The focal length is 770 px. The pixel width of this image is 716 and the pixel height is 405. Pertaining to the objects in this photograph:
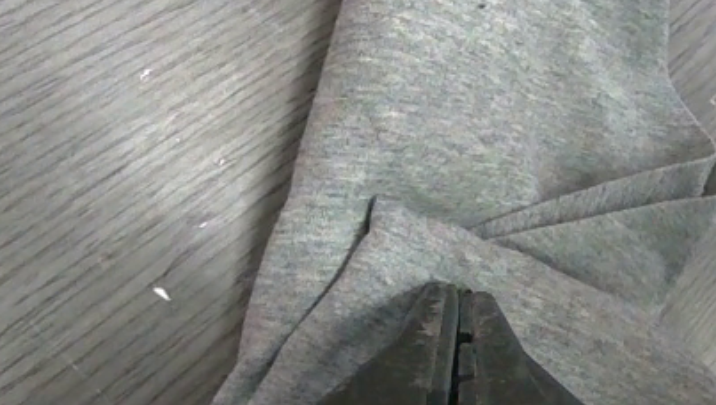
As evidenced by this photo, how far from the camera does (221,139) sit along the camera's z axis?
14.0cm

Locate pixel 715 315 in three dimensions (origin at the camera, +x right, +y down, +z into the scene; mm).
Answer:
(99, 31, 201)

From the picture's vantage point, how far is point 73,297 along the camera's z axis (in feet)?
0.424

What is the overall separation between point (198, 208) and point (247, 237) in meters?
0.010

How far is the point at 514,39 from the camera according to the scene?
6.42 inches

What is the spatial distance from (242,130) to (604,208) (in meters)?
0.082

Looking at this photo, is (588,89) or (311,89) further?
(588,89)

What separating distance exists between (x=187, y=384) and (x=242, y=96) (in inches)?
2.02

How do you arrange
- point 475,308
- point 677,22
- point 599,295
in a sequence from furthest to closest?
point 677,22 > point 599,295 > point 475,308

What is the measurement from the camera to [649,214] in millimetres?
171

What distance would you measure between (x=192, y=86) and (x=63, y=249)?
34 millimetres

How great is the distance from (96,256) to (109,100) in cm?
2.6

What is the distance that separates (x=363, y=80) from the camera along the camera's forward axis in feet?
0.477

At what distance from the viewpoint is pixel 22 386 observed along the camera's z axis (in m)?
0.126

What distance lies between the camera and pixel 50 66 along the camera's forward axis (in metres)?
0.128

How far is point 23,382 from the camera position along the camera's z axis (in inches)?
4.96

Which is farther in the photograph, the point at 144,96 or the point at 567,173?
the point at 567,173

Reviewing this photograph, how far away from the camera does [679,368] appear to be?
148 mm

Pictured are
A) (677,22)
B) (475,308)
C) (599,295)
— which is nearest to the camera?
(475,308)

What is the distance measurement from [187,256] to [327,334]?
0.091 ft

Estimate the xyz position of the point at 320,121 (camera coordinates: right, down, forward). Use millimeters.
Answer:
(-6, -15, 143)

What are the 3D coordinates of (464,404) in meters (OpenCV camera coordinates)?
(0.013, 0.024, 0.090)

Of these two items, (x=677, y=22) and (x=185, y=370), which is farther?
(x=677, y=22)
